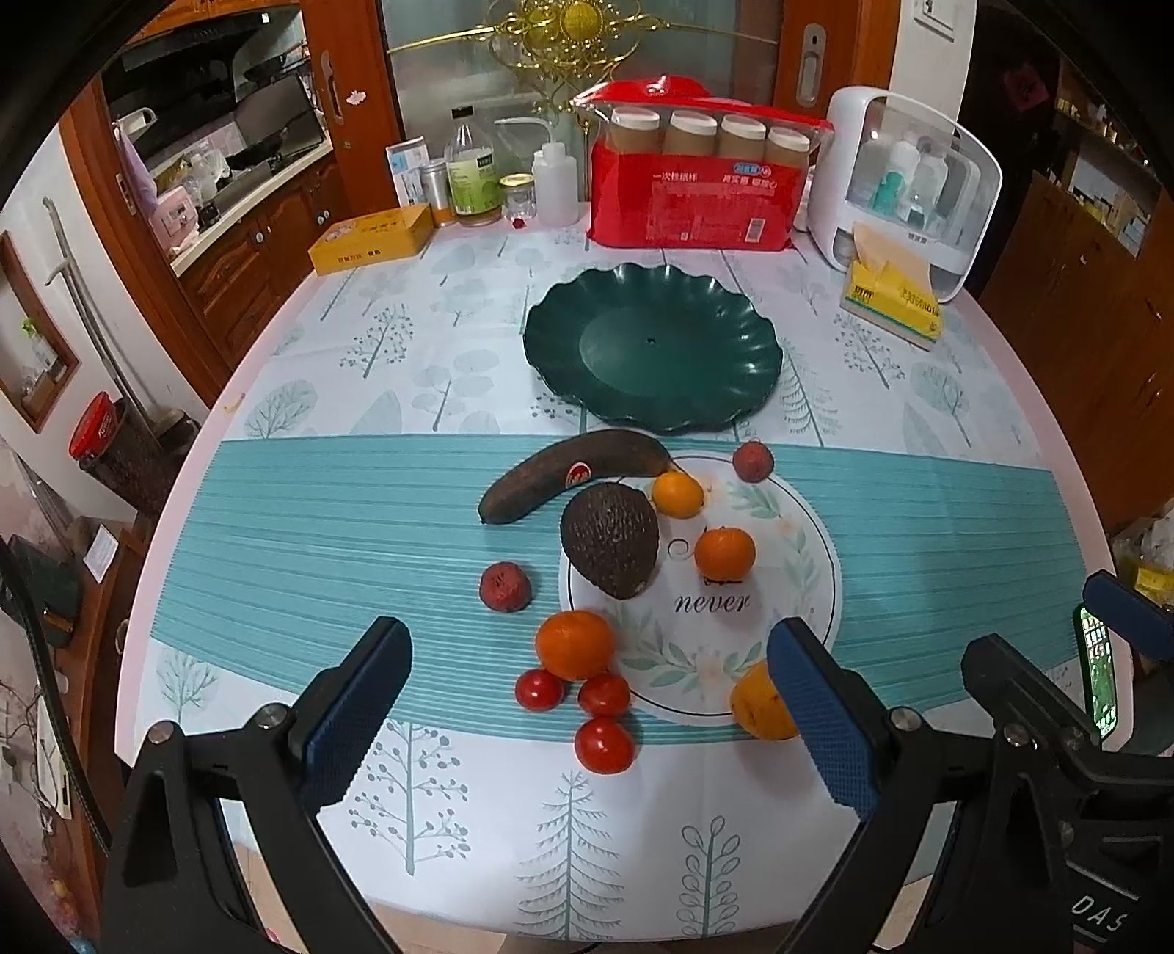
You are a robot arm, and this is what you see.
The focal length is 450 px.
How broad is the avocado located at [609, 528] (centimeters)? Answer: About 5.8 cm, judging by the image.
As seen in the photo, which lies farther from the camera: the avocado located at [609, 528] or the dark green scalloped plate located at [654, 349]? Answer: The more distant is the dark green scalloped plate.
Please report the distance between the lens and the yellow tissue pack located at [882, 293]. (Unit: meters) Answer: Estimated at 0.418 m.
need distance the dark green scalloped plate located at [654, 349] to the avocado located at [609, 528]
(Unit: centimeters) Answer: I get 22.6 cm.
